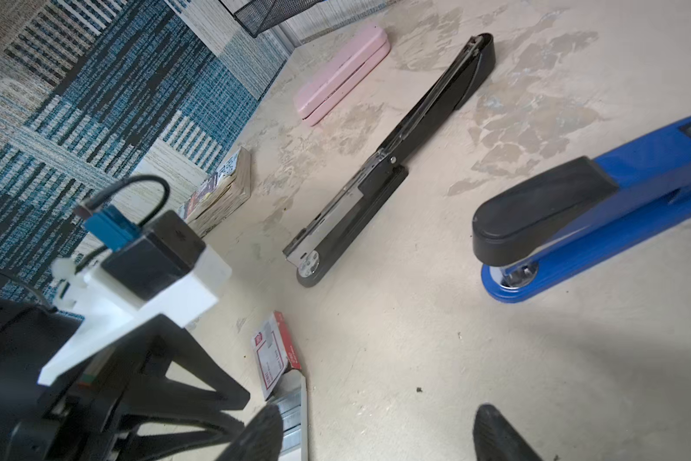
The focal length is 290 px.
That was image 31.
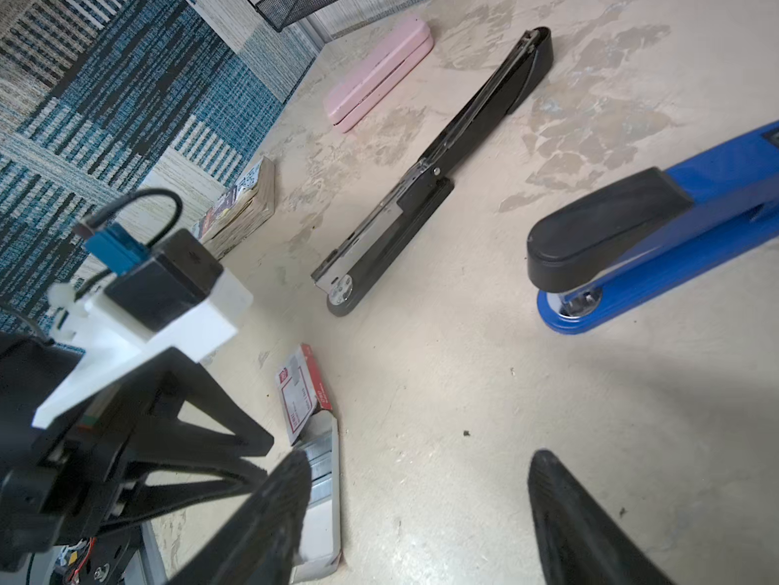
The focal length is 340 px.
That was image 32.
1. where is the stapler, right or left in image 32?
right
